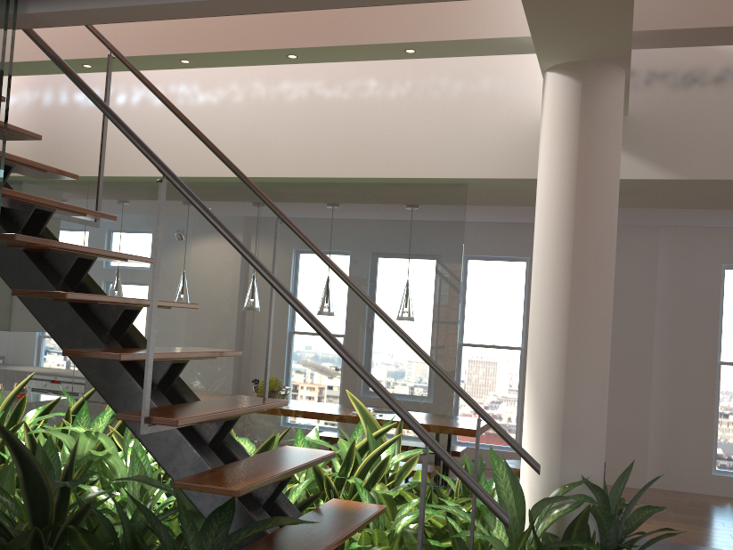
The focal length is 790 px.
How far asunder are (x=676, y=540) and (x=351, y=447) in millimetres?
3855

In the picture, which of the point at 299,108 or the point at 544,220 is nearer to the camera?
the point at 544,220

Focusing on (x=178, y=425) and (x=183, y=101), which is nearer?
(x=178, y=425)

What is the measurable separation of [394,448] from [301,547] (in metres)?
1.62

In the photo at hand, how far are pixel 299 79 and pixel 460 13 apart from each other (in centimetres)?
130

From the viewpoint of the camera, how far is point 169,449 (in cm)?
243

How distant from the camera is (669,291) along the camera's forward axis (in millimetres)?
8193

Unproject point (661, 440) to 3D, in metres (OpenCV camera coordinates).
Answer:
(3.03, 1.71, 8.10)

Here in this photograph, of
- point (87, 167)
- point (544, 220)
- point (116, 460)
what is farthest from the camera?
point (87, 167)

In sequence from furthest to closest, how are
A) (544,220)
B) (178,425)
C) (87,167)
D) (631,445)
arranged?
(631,445), (87,167), (544,220), (178,425)

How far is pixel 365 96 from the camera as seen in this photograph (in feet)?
14.1

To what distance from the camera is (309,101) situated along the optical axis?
14.4 feet

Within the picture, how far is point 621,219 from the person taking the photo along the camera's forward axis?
6799 millimetres

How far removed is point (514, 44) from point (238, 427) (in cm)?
257

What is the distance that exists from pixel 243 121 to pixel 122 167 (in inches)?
32.4

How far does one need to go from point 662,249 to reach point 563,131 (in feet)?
18.4

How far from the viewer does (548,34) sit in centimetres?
290

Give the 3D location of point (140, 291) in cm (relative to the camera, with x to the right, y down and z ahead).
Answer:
(-137, 10, 479)

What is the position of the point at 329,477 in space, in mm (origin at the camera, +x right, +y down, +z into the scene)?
(-170, 942, 3647)

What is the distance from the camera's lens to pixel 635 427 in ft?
26.5

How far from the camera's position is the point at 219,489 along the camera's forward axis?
210cm

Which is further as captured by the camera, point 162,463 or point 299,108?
point 299,108

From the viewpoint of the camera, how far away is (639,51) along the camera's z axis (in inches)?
153
